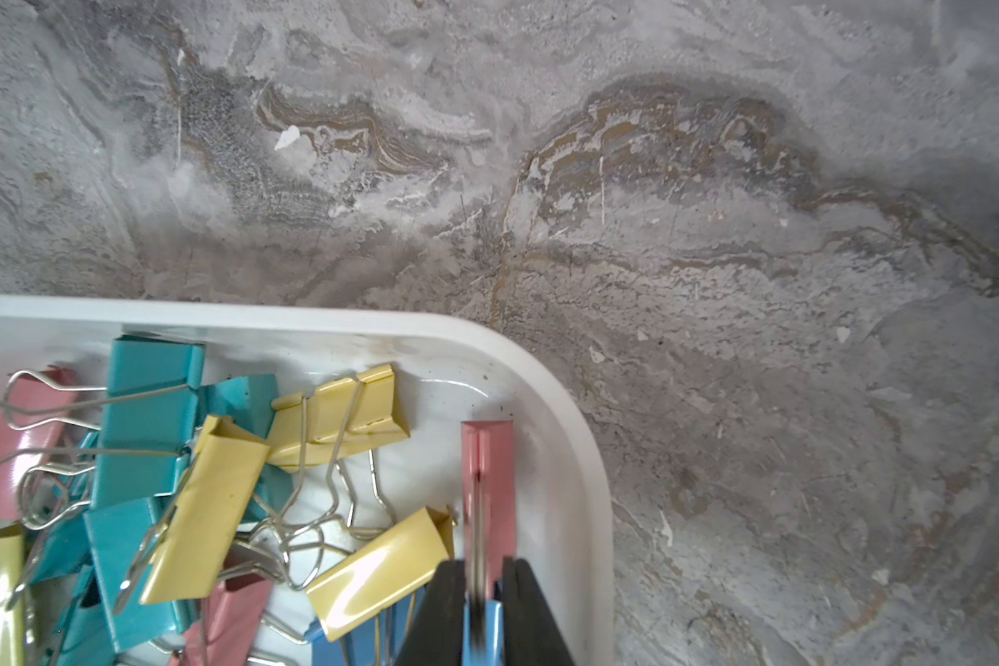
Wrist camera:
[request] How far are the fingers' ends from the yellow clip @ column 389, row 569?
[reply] 6.2 centimeters.
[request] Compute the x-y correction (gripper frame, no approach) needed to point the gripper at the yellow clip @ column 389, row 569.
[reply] 3.4 centimeters left / 4.0 centimeters down.
